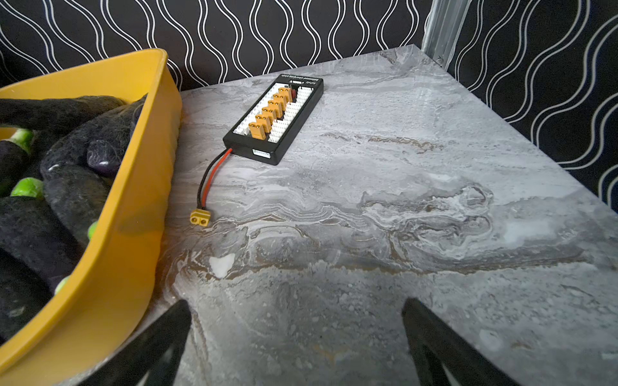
fingertip-to-yellow plastic bin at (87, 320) distance - 107 mm.
tool-frame planar TCP move to the eggplant at (59, 115) - 266 mm left, 49 mm up.
end effector approach distance the eggplant at (59, 115) - 180 mm.
